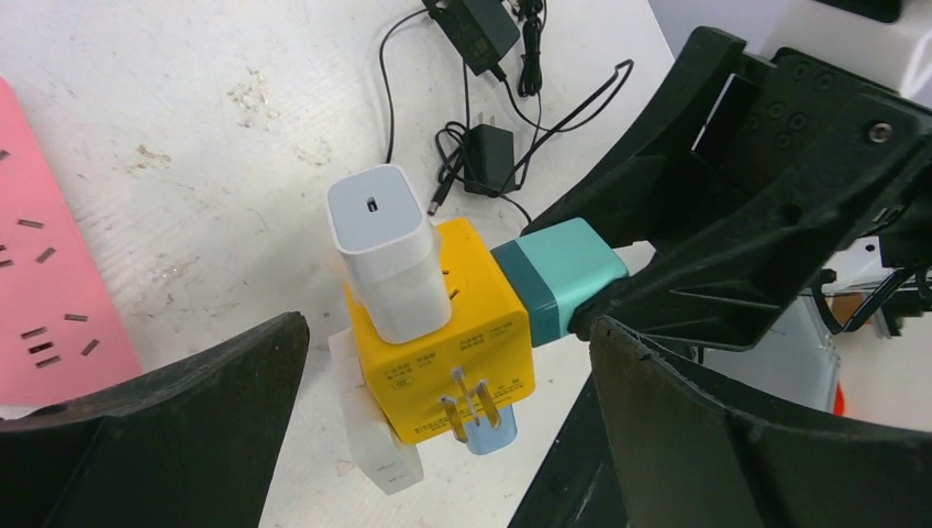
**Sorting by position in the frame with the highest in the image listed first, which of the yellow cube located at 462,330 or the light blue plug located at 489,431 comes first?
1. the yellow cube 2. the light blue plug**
1

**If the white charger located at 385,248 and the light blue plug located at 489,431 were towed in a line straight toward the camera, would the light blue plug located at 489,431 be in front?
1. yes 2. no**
2

